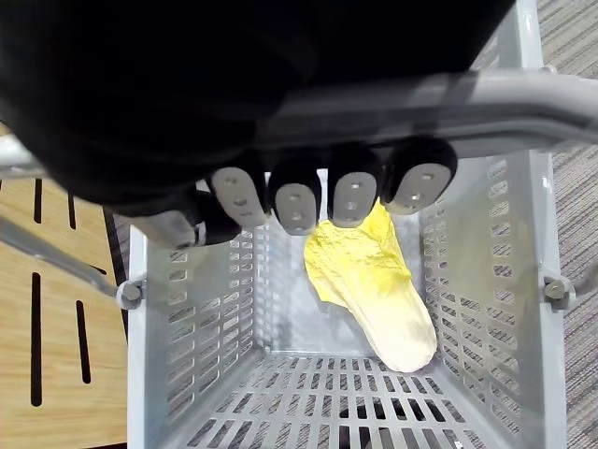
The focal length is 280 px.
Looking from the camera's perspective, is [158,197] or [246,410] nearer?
[158,197]

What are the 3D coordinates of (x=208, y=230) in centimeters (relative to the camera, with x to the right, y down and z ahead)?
(-2.9, -0.2, 9.9)

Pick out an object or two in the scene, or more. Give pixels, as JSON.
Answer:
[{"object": "grey mesh basket", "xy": [187, 309]}]

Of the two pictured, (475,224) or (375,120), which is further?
(475,224)

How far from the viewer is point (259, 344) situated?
349mm

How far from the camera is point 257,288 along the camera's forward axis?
0.354 metres

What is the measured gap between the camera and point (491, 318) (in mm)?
181

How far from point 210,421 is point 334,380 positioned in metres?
0.118

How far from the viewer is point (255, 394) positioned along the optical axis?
0.254 meters

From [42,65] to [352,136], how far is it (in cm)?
6.0

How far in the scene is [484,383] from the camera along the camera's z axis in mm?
198

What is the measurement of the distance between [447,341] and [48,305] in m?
0.864

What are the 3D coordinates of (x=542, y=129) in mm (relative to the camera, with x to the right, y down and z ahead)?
(57, -24, 64)

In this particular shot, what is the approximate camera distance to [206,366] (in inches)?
9.46

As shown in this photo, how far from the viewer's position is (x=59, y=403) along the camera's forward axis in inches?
22.24

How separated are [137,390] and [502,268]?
0.753ft

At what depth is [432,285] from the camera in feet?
0.967

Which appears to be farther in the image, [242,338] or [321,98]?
[242,338]
